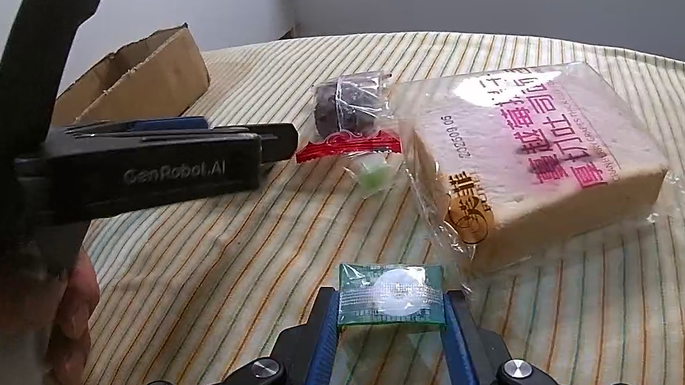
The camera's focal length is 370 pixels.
At its longest, the green packet near 372,293 measures roughly 3.1 centimeters.
The striped cloth near 629,309 is at a depth of 11.0 centimeters.
In this image, the depth of the green packet near 372,293 is roughly 10.8 centimeters.
